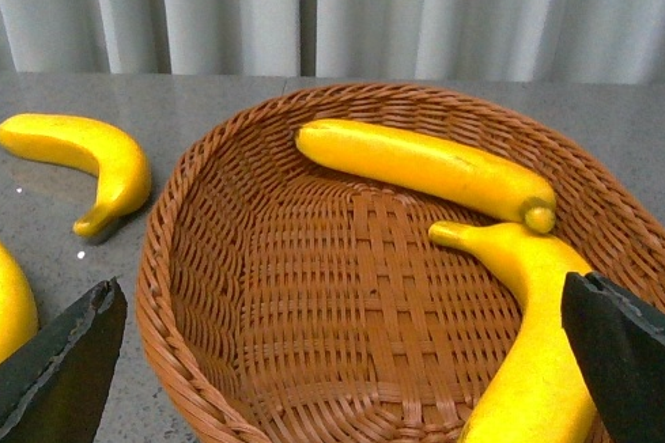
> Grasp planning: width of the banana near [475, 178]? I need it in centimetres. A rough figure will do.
Best guess: 4 cm.
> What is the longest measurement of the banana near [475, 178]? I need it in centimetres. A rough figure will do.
My estimate is 18 cm.
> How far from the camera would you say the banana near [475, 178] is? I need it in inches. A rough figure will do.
It's roughly 14 in from the lens.
